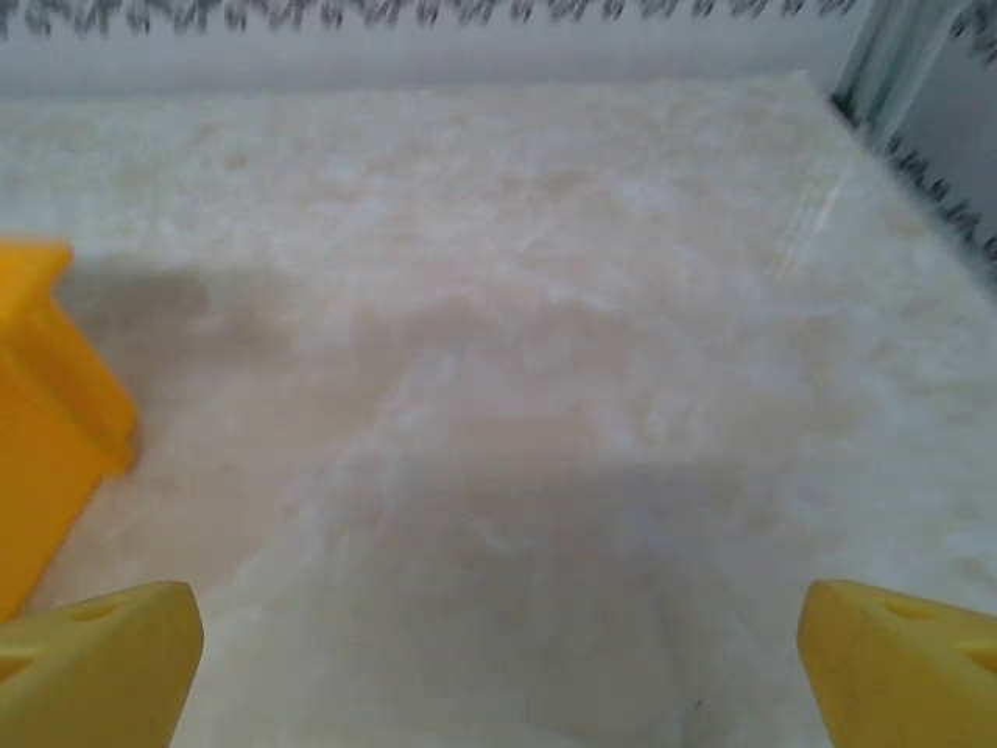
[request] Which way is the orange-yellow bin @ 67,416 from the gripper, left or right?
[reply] left
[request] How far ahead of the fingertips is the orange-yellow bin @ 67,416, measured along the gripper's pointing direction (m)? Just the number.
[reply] 0.099
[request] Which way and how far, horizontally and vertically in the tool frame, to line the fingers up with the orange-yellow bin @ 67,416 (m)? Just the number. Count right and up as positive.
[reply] -0.136, -0.021
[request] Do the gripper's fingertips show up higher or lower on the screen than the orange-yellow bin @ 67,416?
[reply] lower
